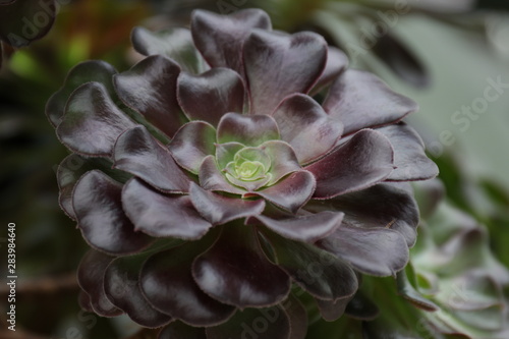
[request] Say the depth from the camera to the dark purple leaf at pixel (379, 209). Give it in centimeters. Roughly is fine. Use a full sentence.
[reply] The range from the camera to the dark purple leaf at pixel (379, 209) is 38 cm.
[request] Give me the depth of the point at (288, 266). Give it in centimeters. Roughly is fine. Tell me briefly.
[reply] The camera depth at the point at (288, 266) is 36 cm.
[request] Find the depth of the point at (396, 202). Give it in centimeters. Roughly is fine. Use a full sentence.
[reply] From the lens, the point at (396, 202) is about 38 cm away.
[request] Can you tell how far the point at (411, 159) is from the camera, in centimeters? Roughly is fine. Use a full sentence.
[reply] The point at (411, 159) appears at a camera distance of 38 cm.
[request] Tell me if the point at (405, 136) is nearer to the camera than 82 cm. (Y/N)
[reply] Y
